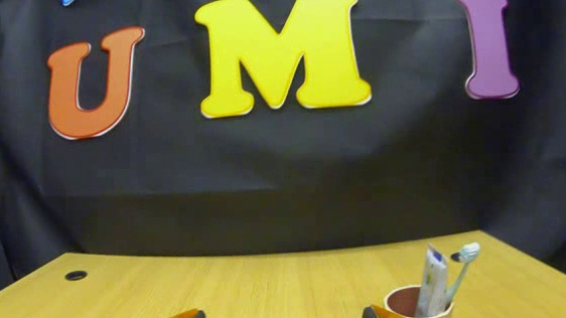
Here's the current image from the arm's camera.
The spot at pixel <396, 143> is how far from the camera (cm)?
Around 65 cm
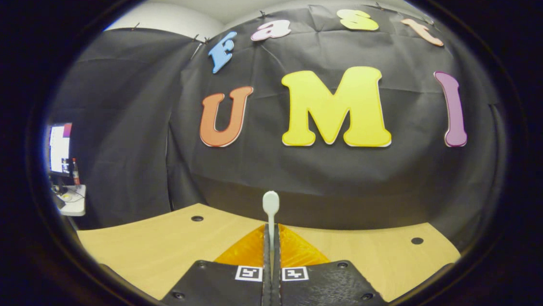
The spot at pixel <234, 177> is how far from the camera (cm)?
Around 64 cm
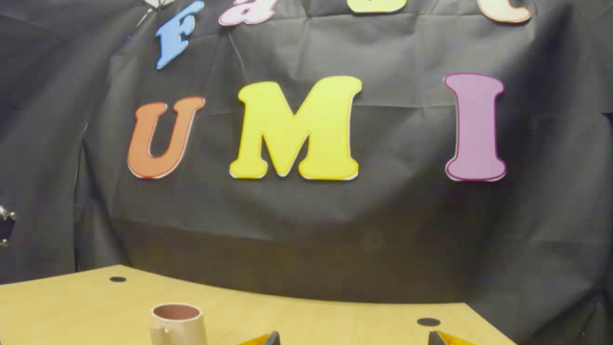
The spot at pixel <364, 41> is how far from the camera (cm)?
Around 83 cm
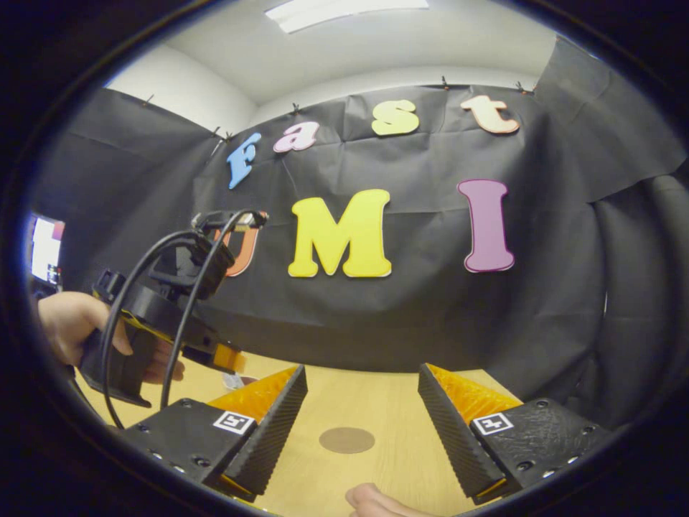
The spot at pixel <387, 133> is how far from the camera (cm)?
Around 81 cm
